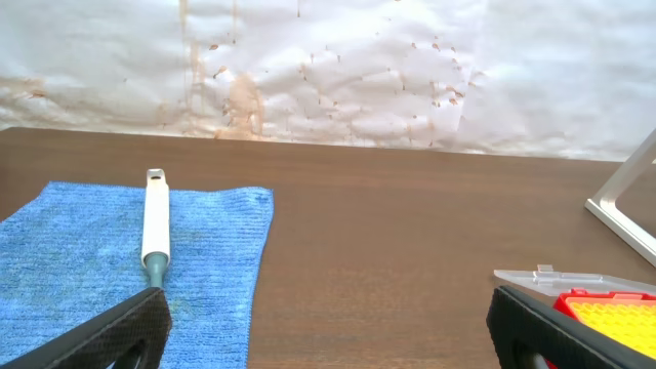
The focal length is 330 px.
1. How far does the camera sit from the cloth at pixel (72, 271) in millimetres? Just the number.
312
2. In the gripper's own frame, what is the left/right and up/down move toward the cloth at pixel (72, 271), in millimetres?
left: 248; down: 137
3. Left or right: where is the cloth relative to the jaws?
left
